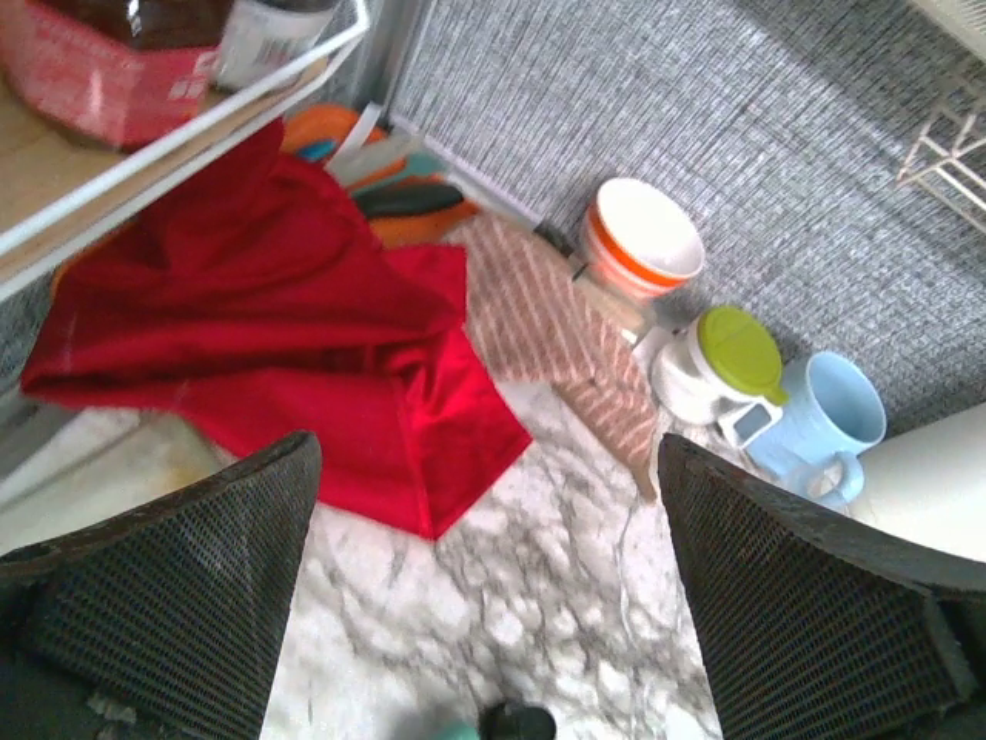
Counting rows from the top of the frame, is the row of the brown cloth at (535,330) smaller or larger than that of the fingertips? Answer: Smaller
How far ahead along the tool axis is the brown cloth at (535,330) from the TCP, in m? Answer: About 0.241 m
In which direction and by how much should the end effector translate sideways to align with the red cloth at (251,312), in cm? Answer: Left 15.3 cm
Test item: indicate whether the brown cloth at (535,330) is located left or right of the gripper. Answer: Right
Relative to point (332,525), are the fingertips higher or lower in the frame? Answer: Higher
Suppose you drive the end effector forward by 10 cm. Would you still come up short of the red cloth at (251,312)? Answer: Yes
